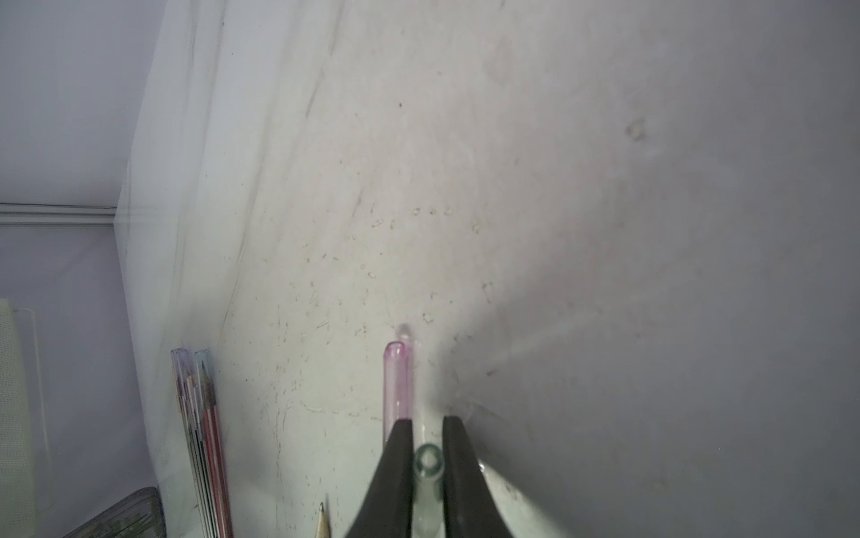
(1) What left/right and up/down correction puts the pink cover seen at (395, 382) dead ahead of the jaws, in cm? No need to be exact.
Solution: Left 1cm, up 1cm
